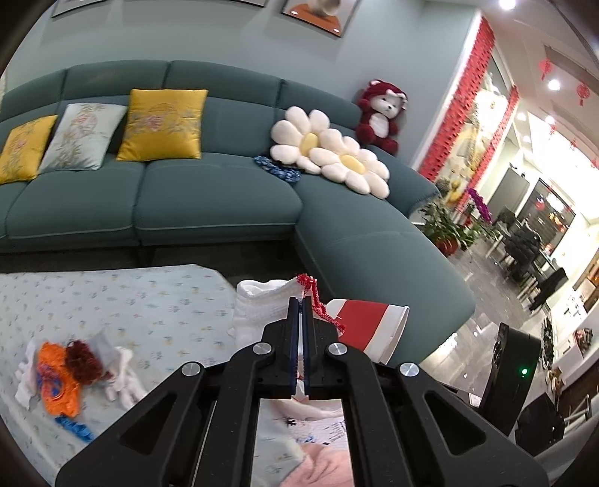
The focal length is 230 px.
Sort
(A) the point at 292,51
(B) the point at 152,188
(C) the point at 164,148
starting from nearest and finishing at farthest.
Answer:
(B) the point at 152,188 → (C) the point at 164,148 → (A) the point at 292,51

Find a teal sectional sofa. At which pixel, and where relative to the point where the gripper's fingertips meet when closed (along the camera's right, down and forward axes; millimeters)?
[210,202], offset (-335, -185, 673)

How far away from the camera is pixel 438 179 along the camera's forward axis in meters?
1.814

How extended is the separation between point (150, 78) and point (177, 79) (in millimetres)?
164

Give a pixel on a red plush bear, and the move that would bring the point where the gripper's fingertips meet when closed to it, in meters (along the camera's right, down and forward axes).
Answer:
(380, 112), offset (0.635, -1.067, 1.408)

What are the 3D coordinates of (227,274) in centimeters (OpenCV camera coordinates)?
(-35.2, 14.7, 106.2)

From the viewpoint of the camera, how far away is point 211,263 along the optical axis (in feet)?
3.511

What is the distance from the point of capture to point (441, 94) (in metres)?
1.224

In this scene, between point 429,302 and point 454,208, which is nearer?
point 429,302

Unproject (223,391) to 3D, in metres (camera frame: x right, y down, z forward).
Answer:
(-0.023, 0.044, 0.056)

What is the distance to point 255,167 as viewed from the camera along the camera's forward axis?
107.8cm

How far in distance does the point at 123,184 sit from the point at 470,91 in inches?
93.61

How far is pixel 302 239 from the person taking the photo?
0.955 m

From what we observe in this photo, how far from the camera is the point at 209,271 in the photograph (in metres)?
0.497

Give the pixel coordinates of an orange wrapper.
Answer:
(56, 378)

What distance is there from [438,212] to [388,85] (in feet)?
3.673

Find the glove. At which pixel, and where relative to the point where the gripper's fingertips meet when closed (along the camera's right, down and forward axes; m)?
[262,304], offset (-0.025, 0.005, 0.017)

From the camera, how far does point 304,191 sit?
1078 millimetres

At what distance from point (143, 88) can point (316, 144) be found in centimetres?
111.6

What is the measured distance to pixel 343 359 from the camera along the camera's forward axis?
0.071m

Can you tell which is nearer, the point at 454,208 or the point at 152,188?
the point at 152,188
